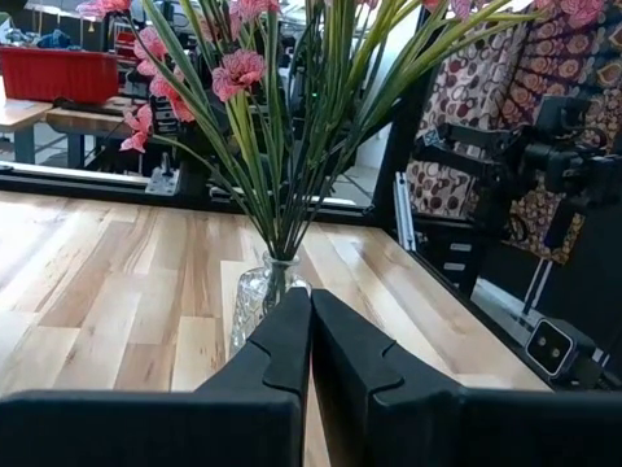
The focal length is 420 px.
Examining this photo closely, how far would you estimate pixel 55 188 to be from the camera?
681mm

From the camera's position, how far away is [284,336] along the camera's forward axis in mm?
76

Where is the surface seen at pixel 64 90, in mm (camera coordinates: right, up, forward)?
(-1074, 624, 1732)

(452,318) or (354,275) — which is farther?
(354,275)

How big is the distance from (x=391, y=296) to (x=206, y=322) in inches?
9.89

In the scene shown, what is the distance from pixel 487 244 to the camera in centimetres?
90.0

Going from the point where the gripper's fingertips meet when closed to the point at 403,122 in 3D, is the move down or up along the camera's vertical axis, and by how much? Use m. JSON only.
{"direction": "up", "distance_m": 0.218}

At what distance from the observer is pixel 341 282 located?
0.57 m

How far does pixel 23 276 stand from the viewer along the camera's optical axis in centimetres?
43.3

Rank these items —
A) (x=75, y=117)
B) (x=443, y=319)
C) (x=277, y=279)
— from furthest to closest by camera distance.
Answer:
(x=75, y=117) → (x=443, y=319) → (x=277, y=279)

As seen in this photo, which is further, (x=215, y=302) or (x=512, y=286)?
(x=512, y=286)

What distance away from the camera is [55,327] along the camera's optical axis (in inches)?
14.40

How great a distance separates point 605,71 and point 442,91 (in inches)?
57.88

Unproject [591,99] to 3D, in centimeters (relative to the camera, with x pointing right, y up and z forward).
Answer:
(148.6, 71.3, 235.4)

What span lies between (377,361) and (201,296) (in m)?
0.42

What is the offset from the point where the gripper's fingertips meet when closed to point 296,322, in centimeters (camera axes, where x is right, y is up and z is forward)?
(-0.4, 0.2, -2.7)

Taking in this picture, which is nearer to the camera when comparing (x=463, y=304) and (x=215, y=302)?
(x=215, y=302)

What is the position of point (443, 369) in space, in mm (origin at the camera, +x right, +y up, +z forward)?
(130, -134, 425)

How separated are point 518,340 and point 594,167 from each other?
15.29 inches

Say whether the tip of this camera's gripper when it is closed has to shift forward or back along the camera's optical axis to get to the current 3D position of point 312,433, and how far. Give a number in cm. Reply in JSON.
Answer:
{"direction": "forward", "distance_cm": 20.4}

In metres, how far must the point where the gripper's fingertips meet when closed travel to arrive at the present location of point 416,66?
0.18

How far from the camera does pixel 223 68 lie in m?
0.24

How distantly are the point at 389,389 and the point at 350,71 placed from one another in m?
0.22

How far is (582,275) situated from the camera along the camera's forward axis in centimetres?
243.5

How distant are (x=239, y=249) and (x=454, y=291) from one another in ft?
1.02

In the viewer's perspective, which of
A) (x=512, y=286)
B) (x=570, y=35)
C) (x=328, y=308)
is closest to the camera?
(x=328, y=308)

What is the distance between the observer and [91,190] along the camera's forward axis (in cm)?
69.4
